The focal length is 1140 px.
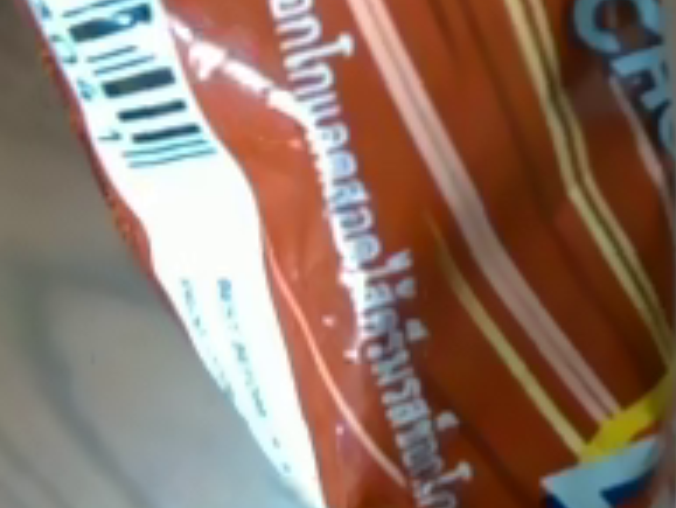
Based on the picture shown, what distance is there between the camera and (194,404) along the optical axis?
301 mm

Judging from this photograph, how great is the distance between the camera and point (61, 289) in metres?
0.316

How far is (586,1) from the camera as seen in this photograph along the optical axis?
2.00 inches

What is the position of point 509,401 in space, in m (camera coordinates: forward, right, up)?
(0.054, 0.008, -0.007)

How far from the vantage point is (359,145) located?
51 millimetres

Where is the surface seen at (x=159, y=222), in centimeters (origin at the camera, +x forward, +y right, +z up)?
(5.6, -0.8, 0.2)

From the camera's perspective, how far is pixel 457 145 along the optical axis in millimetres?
51

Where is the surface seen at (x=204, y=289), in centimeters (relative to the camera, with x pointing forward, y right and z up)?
(5.6, -0.6, -0.2)

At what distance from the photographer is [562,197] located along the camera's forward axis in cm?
5.2

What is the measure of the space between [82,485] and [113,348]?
3.9 centimetres

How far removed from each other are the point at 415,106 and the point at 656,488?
24 mm

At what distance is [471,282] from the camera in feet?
0.172

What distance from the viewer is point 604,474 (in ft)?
0.182

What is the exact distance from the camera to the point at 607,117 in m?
0.052

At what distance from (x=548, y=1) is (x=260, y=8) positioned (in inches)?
0.50
